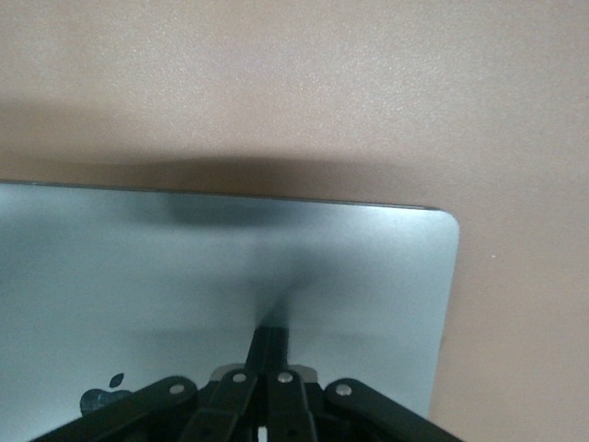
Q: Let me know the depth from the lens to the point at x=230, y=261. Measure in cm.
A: about 15.1 cm
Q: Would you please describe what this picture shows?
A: A black gripper is held over a silver-grey Apple device with rounded corners, which lies on a plain beige surface.
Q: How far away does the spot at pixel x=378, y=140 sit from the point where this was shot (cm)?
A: about 14.6 cm
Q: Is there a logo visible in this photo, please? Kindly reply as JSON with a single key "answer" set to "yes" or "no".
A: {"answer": "yes"}
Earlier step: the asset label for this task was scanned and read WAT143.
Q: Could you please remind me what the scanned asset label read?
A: The scanned asset label read WAT143.
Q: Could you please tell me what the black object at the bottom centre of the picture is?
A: It is the black gripper that the camera is attached to.
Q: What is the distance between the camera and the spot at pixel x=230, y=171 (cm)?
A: about 15.1 cm
